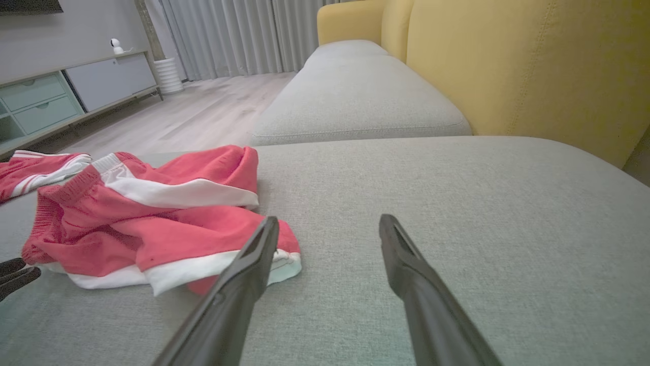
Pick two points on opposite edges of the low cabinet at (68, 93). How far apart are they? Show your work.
True size ≈ 38.2 cm
Edges: (58, 68), (80, 121)
Size in pixels = sqrt((80 - 58)^2 + (121 - 68)^2) = 57 px
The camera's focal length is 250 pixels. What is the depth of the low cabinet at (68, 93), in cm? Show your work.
Distance = focal length * true size / size in pixels = 250 * 38.2 / 57 = 167.5 cm
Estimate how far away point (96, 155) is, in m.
1.558
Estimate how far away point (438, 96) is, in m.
0.679
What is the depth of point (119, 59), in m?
2.141
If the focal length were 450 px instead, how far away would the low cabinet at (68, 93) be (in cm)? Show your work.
Distance = focal length * true size / size in pixels = 450 * 38.2 / 57 = 301.6 cm
